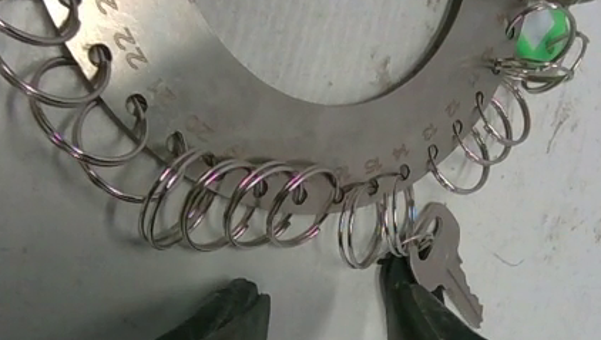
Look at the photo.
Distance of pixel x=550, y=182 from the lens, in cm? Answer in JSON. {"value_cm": 21.5}
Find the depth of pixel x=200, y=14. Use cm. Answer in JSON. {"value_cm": 13.4}
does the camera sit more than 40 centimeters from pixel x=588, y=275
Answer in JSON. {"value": false}
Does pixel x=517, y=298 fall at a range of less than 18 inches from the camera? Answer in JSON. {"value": true}
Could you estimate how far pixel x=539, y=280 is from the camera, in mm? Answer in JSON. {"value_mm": 221}
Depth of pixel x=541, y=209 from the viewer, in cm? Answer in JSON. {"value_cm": 21.4}
